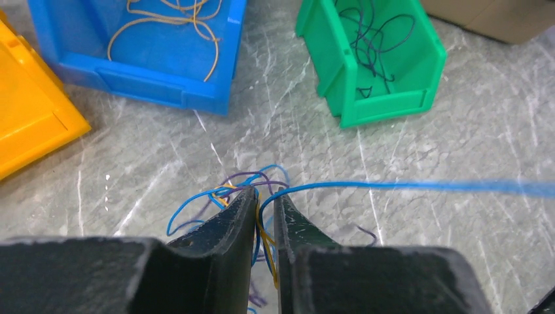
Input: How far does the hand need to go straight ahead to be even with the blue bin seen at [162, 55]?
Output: roughly 20.0 cm
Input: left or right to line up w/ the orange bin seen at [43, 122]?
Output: left
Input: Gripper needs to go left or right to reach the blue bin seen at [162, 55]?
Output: left
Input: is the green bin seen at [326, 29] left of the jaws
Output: no
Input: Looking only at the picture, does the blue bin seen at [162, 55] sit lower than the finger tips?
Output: no
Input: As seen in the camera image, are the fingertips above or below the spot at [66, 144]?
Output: below
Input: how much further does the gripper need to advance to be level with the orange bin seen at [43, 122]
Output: roughly 8.1 cm
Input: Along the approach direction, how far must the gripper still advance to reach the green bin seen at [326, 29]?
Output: roughly 21.3 cm
